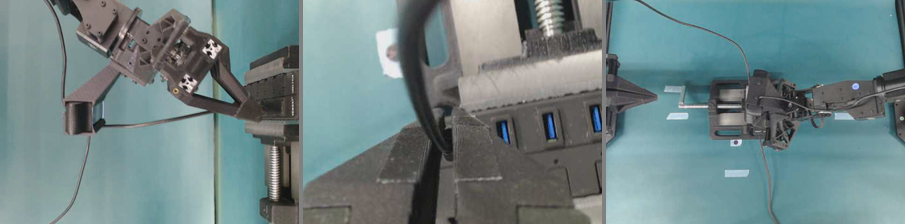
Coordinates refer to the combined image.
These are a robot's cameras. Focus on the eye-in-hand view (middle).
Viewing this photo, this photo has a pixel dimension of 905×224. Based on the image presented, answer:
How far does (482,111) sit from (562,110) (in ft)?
0.105

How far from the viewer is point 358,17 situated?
9.30 inches

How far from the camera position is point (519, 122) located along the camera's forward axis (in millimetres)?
167

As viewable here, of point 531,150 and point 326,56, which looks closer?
point 531,150

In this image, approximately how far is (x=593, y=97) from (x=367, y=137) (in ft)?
0.420

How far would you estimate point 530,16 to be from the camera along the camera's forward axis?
19.7 cm

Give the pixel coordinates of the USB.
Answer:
[444, 145]

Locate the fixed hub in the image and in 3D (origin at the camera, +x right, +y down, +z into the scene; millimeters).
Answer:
(591, 148), at (55, 15, 164)

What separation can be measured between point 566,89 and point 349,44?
128mm

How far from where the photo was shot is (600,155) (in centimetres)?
16.4

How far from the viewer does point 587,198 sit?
165 millimetres

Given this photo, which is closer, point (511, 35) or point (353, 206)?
point (353, 206)

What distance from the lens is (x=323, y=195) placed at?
85 millimetres

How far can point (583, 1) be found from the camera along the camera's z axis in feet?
0.590

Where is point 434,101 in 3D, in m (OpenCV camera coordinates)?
(-0.008, -0.005, 0.196)

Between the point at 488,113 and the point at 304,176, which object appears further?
the point at 304,176

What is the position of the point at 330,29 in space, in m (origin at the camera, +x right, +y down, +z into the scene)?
(-0.068, -0.047, 0.238)

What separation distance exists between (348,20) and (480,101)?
0.108m

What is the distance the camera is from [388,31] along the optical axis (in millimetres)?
235
